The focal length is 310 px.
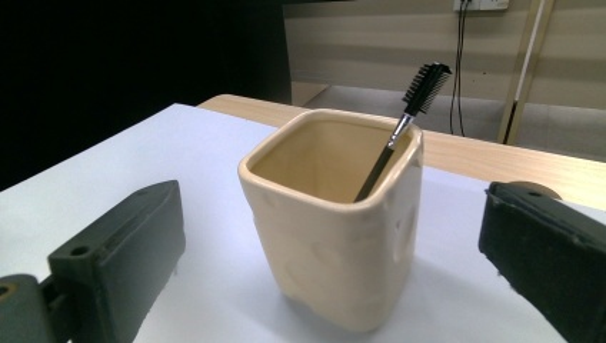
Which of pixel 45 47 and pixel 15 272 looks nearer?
pixel 15 272

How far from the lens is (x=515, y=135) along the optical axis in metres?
1.29

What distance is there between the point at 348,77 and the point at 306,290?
1458 mm

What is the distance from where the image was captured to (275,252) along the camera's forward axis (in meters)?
0.18

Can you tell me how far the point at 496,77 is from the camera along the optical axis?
1171mm

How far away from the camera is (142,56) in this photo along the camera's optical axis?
1058mm

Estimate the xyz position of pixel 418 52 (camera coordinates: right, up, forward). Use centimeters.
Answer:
(47.7, 49.0, 126.5)

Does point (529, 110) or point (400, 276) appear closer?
point (400, 276)

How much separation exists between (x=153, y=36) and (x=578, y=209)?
1221 mm

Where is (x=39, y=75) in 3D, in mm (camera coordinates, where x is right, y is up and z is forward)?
(-721, 266, 845)

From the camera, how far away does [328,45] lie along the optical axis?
1.47 meters

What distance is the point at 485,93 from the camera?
1226mm

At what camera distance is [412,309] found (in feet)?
0.64

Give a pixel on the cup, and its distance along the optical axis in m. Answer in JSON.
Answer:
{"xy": [336, 236], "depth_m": 0.136}

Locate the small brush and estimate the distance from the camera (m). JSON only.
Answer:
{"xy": [408, 119], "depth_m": 0.163}

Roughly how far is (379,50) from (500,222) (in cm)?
141.3

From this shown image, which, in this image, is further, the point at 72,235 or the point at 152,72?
the point at 152,72

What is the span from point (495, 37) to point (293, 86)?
97.5cm

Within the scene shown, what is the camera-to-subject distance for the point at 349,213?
12.6cm
